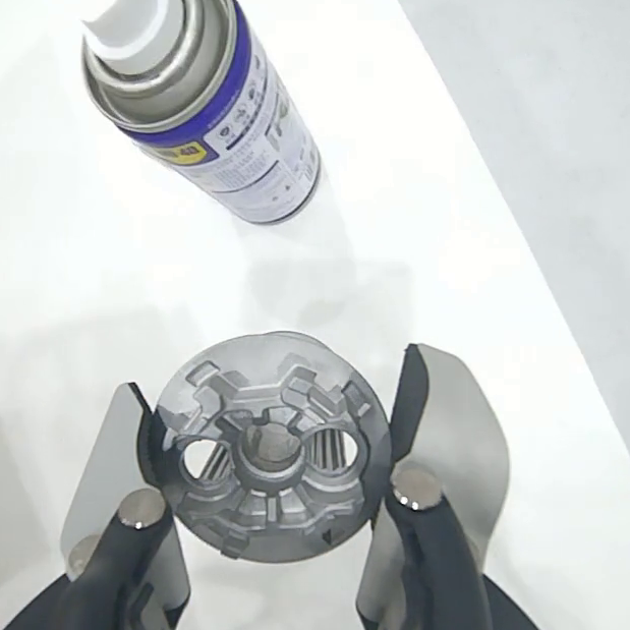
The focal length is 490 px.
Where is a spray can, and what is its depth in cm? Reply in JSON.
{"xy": [179, 72], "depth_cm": 11.2}
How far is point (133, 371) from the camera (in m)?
0.237
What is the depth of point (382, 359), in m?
0.203
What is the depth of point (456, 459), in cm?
8.8
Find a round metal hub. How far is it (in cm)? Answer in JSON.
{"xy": [310, 419], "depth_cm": 9.6}
